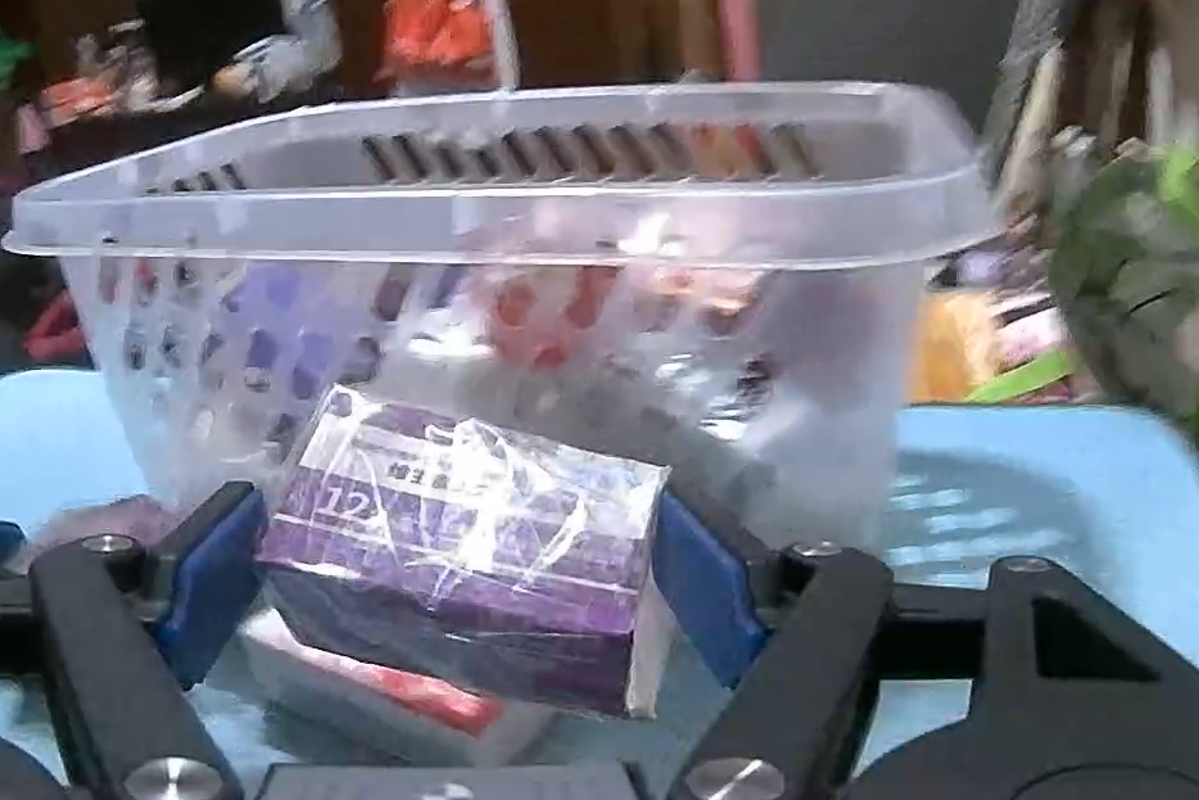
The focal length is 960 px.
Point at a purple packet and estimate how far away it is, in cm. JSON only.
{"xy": [475, 555], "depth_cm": 11.9}
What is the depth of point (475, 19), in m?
2.346
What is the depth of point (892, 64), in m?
2.347
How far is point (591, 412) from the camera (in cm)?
22.9
